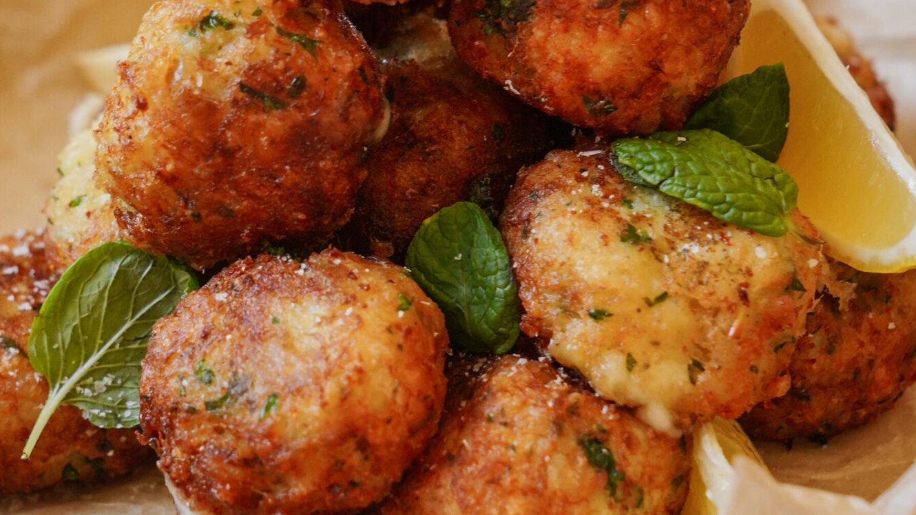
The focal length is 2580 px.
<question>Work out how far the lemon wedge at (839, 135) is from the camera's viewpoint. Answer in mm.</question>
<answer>463 mm</answer>
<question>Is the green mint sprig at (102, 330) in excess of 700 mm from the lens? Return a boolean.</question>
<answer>false</answer>
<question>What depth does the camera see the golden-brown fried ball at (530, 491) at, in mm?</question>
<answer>409 mm</answer>
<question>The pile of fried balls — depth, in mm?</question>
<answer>428 mm</answer>
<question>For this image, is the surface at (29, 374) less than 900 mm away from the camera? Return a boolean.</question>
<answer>true</answer>
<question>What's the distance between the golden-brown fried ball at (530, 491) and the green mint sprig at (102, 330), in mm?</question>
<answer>81 mm</answer>
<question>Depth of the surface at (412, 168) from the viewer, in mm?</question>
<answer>455 mm</answer>
